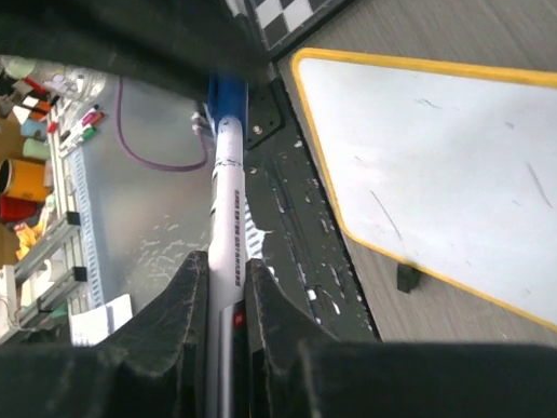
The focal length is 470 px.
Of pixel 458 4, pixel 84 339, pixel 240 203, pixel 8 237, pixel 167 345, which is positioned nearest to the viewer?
pixel 167 345

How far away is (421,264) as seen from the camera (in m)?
0.426

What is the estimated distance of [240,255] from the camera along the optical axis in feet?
0.410

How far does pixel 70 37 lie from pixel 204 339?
0.103 meters

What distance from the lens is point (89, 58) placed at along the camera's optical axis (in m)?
0.148

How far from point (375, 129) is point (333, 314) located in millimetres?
236

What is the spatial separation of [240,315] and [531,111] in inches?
8.43

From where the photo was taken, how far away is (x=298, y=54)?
34.7cm

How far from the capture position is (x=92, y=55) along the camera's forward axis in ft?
0.482

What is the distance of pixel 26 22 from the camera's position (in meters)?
0.133

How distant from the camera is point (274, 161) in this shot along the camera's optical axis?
588 mm

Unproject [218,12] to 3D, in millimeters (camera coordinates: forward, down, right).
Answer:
(160, -68, -21)

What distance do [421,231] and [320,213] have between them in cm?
15.9

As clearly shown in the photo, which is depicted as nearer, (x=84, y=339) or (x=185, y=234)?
(x=185, y=234)

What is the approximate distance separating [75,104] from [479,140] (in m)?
0.882

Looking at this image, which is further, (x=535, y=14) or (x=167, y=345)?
(x=535, y=14)

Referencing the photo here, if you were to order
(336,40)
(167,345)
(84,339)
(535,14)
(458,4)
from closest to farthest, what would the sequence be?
(167,345)
(535,14)
(458,4)
(336,40)
(84,339)

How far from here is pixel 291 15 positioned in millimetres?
577

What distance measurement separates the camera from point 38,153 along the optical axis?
2814 millimetres

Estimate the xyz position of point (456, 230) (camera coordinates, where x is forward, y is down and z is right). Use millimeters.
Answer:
(364, 16, 133)

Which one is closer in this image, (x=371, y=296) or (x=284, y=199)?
(x=371, y=296)

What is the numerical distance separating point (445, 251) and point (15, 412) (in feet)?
1.282

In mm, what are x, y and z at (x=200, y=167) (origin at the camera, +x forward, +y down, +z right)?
(673, -60, -115)
